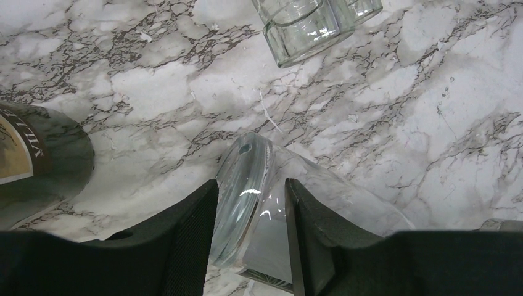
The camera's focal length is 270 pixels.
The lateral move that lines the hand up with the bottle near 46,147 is 10.7 centimetres to the left.
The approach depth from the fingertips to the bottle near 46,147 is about 1.0 centimetres.
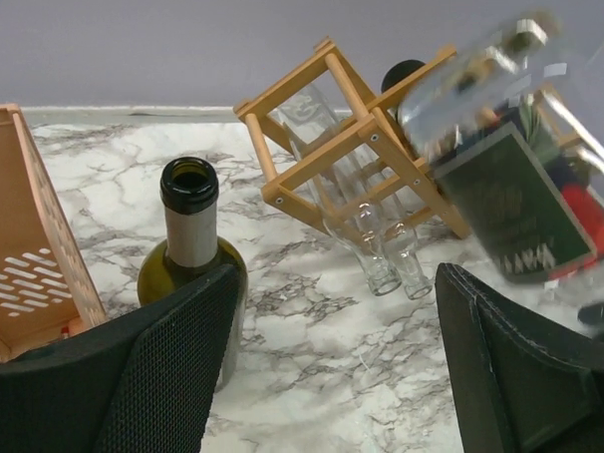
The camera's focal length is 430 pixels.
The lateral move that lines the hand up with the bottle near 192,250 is 8.8 centimetres to the left.
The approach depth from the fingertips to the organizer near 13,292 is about 10.0 centimetres.
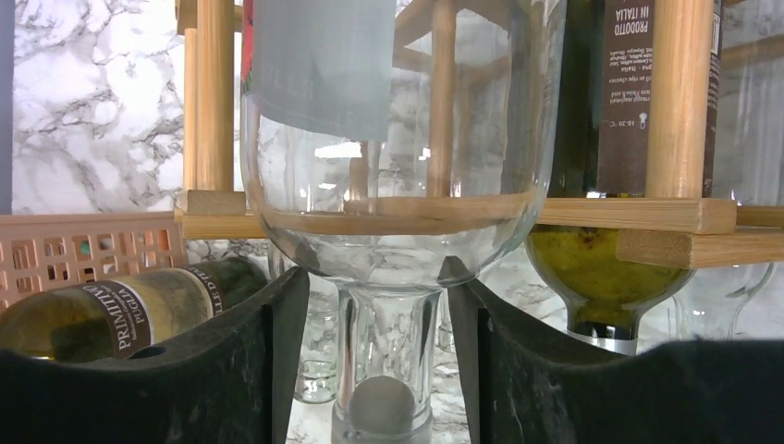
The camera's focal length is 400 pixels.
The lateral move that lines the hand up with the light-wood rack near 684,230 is 7.8 centimetres to the right.
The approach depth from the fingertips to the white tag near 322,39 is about 1.6 centimetres.
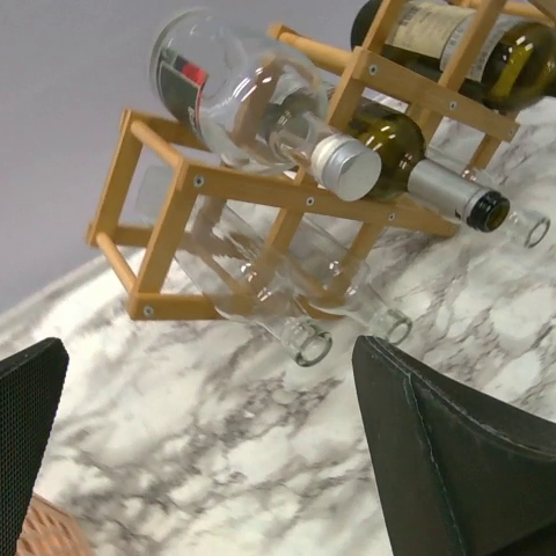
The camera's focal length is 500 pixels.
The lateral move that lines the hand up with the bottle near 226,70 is 0.5 centimetres to the right.
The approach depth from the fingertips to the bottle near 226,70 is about 25.7 centimetres.
